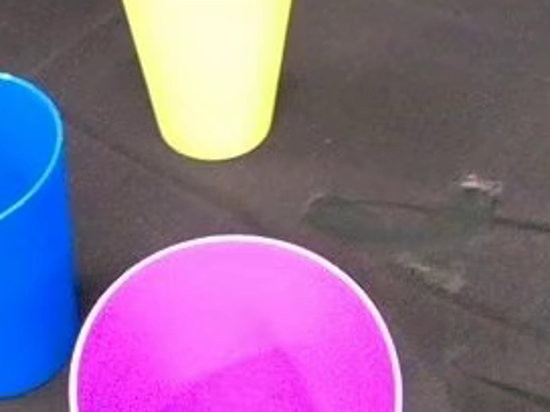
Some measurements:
Taking depth into account, the yellow-green cup at <203, 25> and point <233, 233> are 7.3 cm apart.
The z-distance from the camera to the purple cup at <237, 410> is 18.9 cm.
Of the yellow-green cup at <203, 25> and point <156, 287>, the camera is closer to point <156, 287>.
In camera coordinates, point <516, 360> has a depth of 24.5 cm.
Point <496, 249> lies at roughly 27.5 cm from the camera.
Measured from the camera, point <269, 162> is 30.2 cm away.
